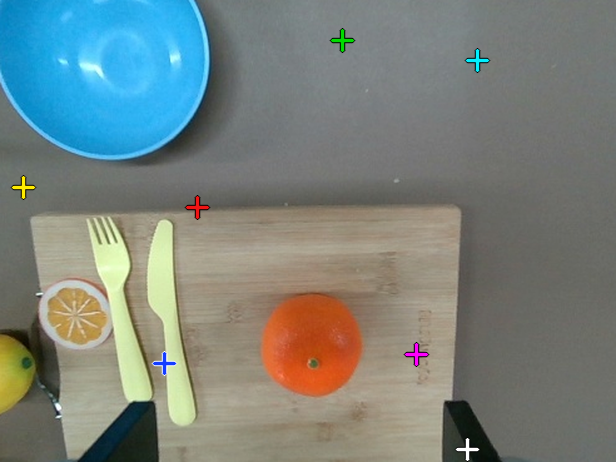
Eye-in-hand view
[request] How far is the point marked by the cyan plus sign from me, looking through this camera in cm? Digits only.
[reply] 35.9
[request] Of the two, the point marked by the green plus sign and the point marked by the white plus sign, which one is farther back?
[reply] point marked by the green plus sign
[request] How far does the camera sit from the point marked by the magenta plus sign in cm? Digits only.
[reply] 39.9
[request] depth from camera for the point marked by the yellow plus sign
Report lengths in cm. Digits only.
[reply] 38.3
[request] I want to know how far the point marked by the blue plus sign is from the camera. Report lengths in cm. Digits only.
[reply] 40.3
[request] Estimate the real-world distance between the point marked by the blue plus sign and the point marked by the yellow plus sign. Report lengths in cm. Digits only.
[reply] 17.7
